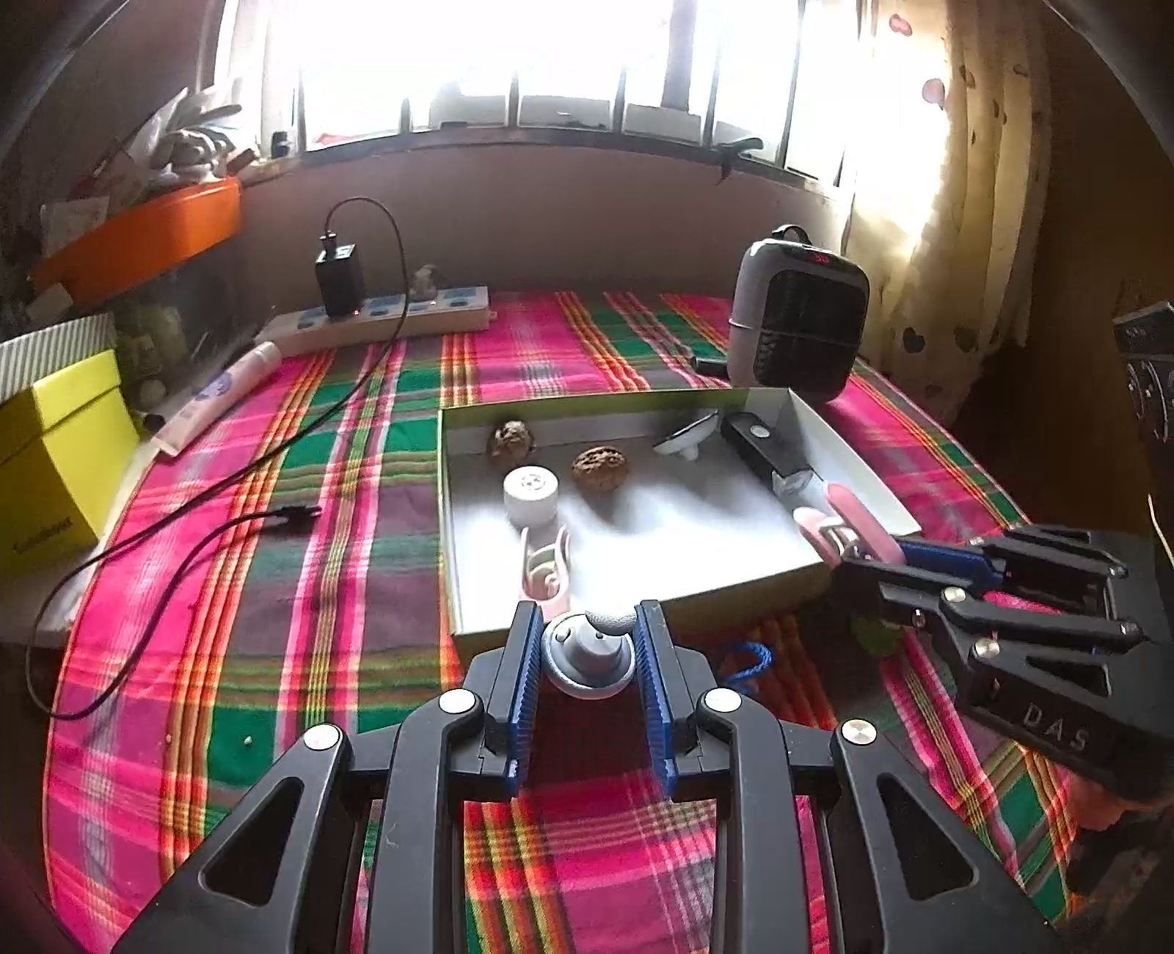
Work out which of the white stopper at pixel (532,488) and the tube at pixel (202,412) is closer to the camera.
the white stopper
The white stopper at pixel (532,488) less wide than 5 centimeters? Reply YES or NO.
YES
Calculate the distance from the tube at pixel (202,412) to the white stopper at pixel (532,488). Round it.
12 inches
